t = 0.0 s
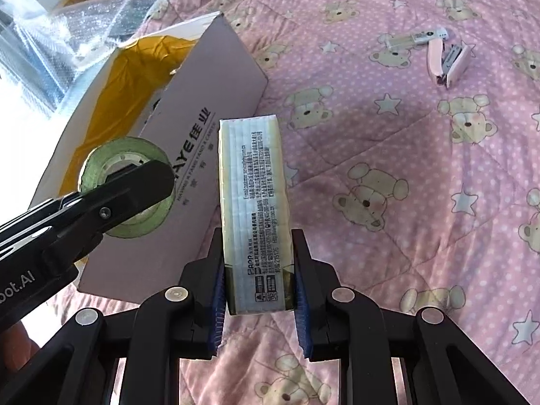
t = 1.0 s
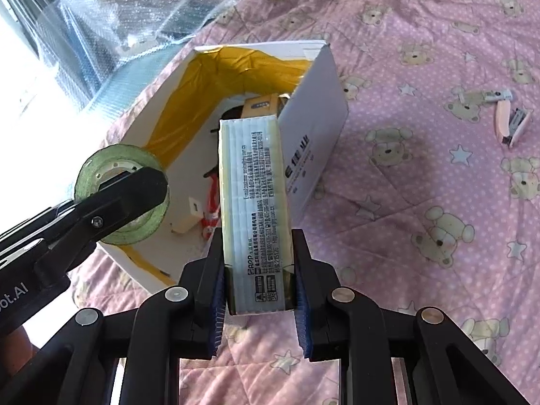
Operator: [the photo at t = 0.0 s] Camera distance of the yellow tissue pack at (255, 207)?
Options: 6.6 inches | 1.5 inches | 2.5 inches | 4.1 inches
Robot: 4.1 inches
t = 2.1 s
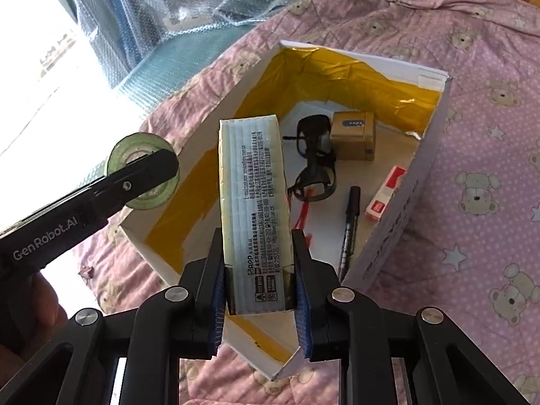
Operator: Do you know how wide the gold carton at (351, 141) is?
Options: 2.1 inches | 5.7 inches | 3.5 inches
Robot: 2.1 inches
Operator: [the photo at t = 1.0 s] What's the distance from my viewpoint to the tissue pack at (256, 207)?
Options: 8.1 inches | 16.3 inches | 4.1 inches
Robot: 4.1 inches
